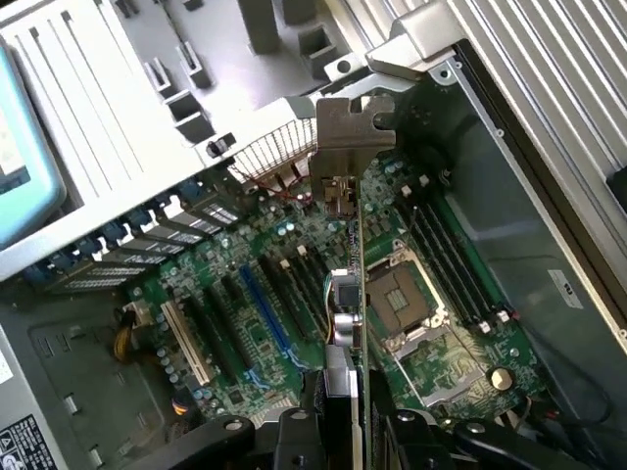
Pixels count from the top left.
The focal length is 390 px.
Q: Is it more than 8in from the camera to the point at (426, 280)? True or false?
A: true
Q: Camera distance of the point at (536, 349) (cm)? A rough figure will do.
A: 36cm
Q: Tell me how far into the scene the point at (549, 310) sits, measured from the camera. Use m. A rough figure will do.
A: 0.30m
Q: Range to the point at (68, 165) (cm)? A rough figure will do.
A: 42cm
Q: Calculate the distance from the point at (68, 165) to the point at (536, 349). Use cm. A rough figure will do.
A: 52cm
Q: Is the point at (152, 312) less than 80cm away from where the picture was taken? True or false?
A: true
